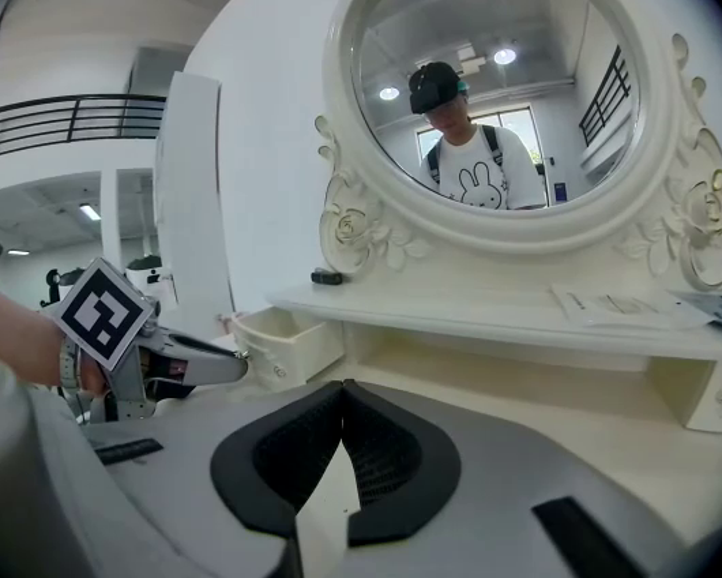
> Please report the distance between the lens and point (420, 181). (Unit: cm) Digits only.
27.0
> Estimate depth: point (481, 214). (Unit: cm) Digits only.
21.1
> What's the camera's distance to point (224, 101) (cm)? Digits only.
62.4
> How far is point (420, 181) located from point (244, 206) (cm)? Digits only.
62.8
